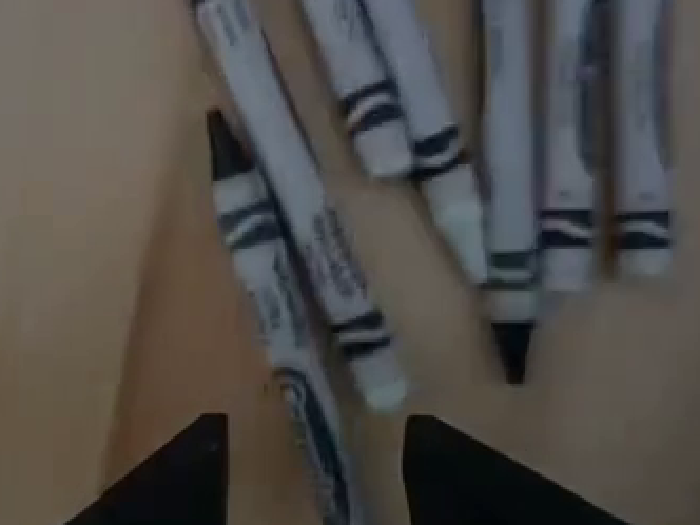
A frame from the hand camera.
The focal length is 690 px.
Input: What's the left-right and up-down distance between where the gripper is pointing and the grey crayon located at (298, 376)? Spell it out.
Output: left four millimetres, up ten millimetres
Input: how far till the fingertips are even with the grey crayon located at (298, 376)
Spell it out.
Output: seven millimetres
